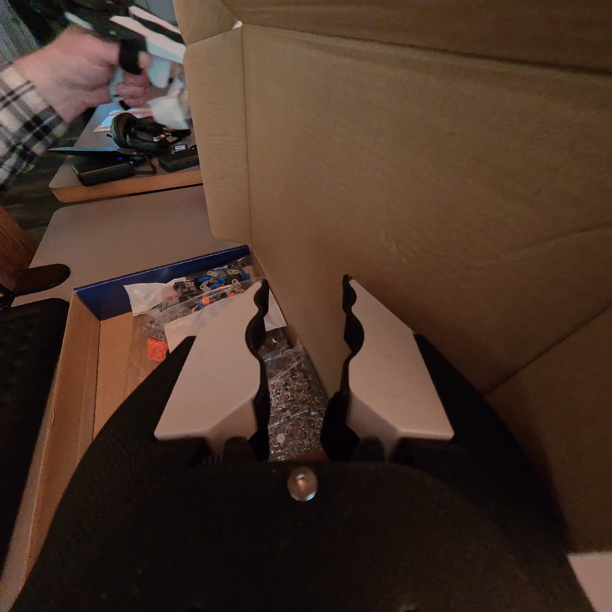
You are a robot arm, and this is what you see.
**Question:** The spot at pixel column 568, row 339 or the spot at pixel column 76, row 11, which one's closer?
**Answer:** the spot at pixel column 568, row 339

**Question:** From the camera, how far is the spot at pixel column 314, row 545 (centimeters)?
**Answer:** 4.2cm

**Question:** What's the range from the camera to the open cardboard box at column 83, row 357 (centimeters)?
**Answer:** 28.2cm

